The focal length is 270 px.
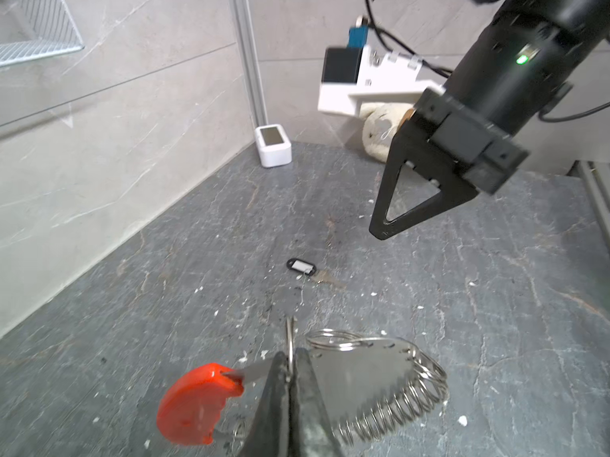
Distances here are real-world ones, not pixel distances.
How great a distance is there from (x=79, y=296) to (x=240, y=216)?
11.18 inches

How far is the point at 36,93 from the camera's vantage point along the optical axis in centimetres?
36.2

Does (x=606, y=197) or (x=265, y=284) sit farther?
(x=606, y=197)

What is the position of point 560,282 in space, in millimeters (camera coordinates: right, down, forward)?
(319, 62, 356)

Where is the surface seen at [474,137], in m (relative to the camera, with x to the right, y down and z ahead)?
(0.093, -0.047, 0.151)

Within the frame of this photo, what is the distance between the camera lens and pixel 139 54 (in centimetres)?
47.3

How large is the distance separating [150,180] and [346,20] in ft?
1.73

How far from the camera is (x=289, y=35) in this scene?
636mm

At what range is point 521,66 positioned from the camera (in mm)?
151

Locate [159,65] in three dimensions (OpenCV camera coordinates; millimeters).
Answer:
(-292, -306, 511)

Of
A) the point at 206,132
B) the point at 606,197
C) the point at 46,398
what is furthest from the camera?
the point at 206,132

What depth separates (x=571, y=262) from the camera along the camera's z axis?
37.5 centimetres

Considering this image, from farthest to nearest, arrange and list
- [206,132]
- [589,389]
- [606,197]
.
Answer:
[206,132]
[606,197]
[589,389]

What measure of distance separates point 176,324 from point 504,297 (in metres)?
0.42

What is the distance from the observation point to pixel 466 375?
288mm

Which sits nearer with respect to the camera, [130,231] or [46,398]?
[46,398]

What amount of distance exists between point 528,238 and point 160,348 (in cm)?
53.5

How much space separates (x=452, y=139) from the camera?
0.514 ft

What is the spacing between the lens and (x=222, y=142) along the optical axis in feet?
2.30

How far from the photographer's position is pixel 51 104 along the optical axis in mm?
379

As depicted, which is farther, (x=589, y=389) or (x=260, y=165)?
(x=260, y=165)

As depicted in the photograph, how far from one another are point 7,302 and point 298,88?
0.70 m

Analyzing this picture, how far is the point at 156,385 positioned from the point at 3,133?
0.38 m
